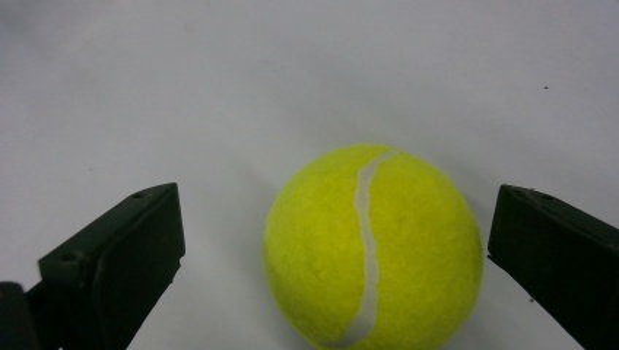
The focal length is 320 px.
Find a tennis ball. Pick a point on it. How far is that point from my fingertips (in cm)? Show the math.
Where the fingertips would meet: at (334, 193), depth ≈ 11.2 cm
Tennis ball: at (373, 251), depth ≈ 7.4 cm
Forward = object depth - fingertip depth = 7.4 - 11.2 = -3.8 cm
Right of the fingertips ≈ 0.6 cm
Down from the fingertips ≈ 1.1 cm
Distance = √(forward² + right² + down²) = √((-3.8)² + 0.6² + 1.1²) = 4.0 cm
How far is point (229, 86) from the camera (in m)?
0.172
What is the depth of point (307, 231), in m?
0.080
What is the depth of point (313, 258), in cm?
7.8
